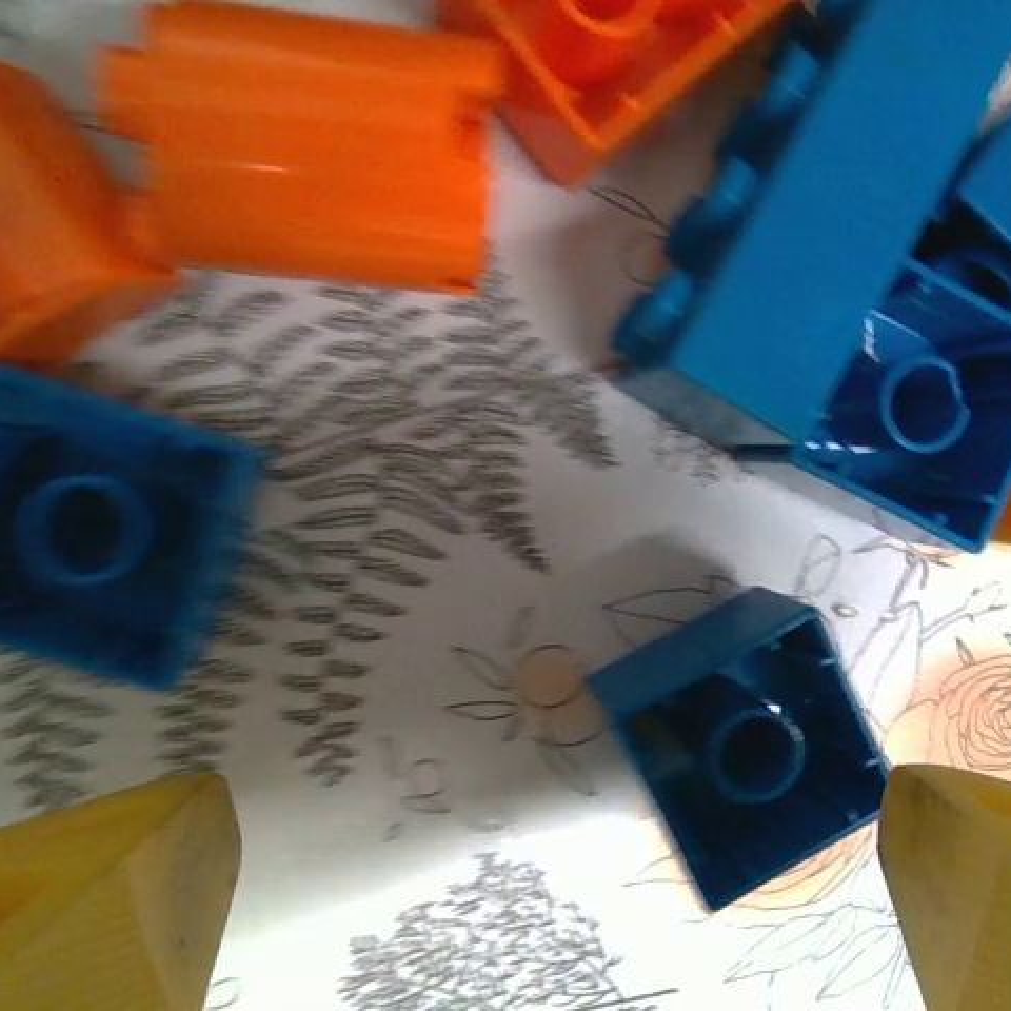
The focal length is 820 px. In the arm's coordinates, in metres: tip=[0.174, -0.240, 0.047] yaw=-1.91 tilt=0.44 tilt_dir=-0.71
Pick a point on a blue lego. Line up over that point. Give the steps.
Blue lego: pixel (83, 538)
Spot straight below the gripper: (518, 717)
Offset right in the image ≈ -0.056 m
Offset up in the image ≈ 0.031 m
Image right, in the arm's axes = (cos(yaw), sin(yaw)) = (cos(-1.91), sin(-1.91)) = (-0.333, -0.943)
Image up, in the arm's axes = (-sin(yaw), cos(yaw)) = (0.943, -0.333)
Move = offset right × image right + offset up × image up = -0.056 × (-0.333, -0.943) + 0.031 × (0.943, -0.333) = (0.048, 0.042) m
Target = tip + move = (0.174, -0.240) + (0.048, 0.042) = (0.222, -0.198) m
Length of the move = √(0.048² + 0.042²) = 0.064 m
Lined up already (within 0.02 m)? 0.064 ≥ 0.02, so no
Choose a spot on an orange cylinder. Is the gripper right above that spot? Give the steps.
Orange cylinder: pixel (312, 142)
Spot straight below the gripper: (518, 717)
Offset right in the image ≈ -0.026 m
Offset up in the image ≈ 0.076 m
Image right, in the arm's axes = (cos(yaw), sin(yaw)) = (cos(-1.91), sin(-1.91)) = (-0.333, -0.943)
Image up, in the arm's axes = (-sin(yaw), cos(yaw)) = (0.943, -0.333)
Move = offset right × image right + offset up × image up = -0.026 × (-0.333, -0.943) + 0.076 × (0.943, -0.333) = (0.080, -0.001) m
Target = tip + move = (0.174, -0.240) + (0.080, -0.001) = (0.254, -0.241) m
Length of the move = √(0.080² + (-0.001)²) = 0.080 m
Lined up (within 0.02 m)? 0.080 ≥ 0.02, so no
